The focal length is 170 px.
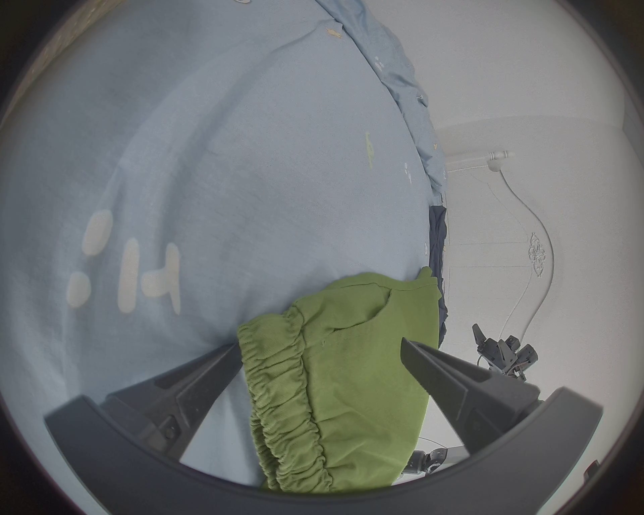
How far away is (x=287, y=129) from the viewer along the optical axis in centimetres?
9.5

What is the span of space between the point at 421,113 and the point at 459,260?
763 millimetres

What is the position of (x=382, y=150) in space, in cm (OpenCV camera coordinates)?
(8.7, -15.5, 21.9)

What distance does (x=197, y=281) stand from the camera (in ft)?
0.198

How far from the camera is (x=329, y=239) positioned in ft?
0.407

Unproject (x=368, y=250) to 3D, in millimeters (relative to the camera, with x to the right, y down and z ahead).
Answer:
(45, -7, 168)

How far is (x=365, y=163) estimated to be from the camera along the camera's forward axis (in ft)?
0.571

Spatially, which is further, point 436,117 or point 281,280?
point 436,117

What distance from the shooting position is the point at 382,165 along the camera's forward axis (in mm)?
212

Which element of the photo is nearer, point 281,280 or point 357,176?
point 281,280

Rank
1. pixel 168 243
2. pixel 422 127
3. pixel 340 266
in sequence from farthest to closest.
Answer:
pixel 422 127 > pixel 340 266 > pixel 168 243

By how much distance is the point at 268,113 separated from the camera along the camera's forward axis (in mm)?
84

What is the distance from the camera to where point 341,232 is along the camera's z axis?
135 mm

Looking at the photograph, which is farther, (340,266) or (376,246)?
(376,246)

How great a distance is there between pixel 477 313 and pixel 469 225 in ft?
1.610

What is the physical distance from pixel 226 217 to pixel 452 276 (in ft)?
3.490

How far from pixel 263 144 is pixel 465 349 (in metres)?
1.086

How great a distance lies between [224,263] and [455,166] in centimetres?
144.7

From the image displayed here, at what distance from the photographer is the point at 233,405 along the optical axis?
0.066 m

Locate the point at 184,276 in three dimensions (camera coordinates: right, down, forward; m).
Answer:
(-0.054, 0.007, 0.057)

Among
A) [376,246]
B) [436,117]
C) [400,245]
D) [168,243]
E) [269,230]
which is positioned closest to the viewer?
[168,243]

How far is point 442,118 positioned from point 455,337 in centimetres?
168.6

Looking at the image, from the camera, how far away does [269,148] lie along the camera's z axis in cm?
8.6
